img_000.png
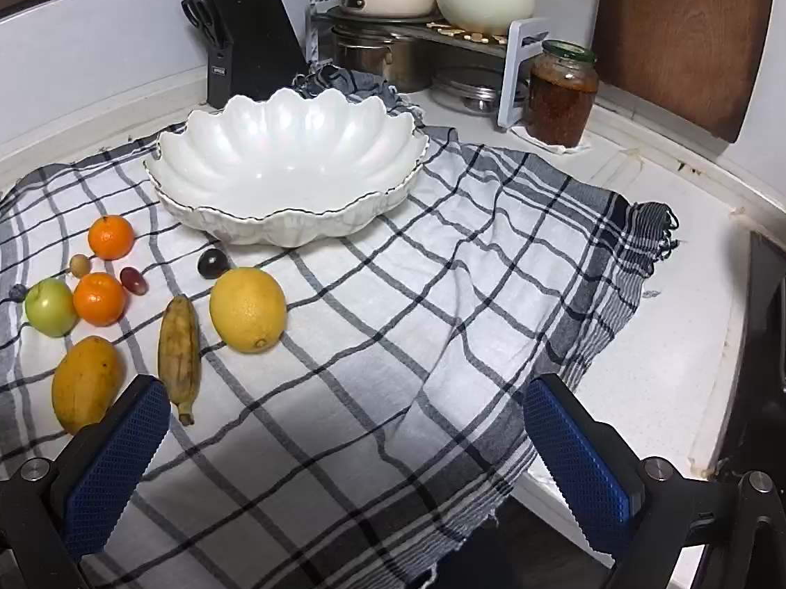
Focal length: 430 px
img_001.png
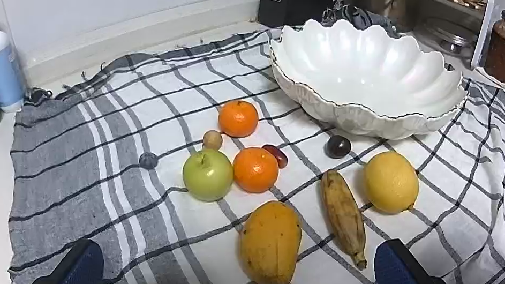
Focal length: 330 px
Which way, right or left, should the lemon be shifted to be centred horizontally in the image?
left
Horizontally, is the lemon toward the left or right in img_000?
left
